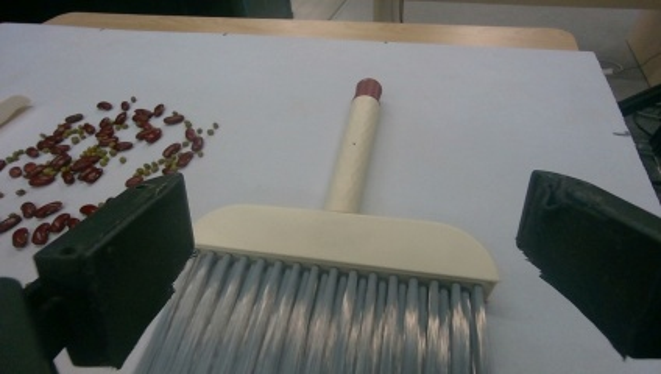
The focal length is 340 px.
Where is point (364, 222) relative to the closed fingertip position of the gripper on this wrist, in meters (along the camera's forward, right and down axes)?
(0.071, 0.010, 0.013)

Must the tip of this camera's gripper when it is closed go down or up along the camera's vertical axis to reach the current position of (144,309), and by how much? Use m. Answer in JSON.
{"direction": "down", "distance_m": 0.020}

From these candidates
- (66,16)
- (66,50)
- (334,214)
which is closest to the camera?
(334,214)

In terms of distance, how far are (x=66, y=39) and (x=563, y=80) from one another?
598 millimetres

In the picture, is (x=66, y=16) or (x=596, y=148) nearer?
(x=596, y=148)

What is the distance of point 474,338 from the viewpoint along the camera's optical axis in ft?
0.500

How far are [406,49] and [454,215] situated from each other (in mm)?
223

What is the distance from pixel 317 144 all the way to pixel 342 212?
81 millimetres

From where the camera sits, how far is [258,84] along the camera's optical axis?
329 millimetres

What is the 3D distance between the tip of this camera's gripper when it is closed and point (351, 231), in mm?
71

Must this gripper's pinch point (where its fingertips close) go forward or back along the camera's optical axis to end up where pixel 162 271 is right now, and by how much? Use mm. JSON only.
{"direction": "back", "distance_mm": 34}

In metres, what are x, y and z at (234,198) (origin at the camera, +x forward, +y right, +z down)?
(0.227, -0.064, 0.008)

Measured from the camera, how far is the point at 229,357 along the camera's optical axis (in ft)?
0.515

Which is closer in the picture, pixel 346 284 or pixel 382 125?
pixel 346 284

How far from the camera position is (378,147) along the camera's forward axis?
0.825 ft

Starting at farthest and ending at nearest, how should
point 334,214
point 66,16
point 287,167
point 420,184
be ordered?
point 66,16 → point 287,167 → point 420,184 → point 334,214

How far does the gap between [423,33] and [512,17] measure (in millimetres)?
1192

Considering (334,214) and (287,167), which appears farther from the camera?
(287,167)

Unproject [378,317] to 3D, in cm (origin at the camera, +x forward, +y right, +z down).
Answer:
(16.5, 2.4, 6.4)

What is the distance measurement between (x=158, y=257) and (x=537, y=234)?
0.086 m

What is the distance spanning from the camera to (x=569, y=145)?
235 mm

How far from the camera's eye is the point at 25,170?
266 millimetres

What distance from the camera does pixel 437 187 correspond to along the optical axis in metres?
0.219

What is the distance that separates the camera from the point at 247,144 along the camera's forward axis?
267mm

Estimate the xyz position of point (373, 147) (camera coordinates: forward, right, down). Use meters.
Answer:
(0.252, 0.032, -0.029)

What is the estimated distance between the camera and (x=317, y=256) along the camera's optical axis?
175 mm
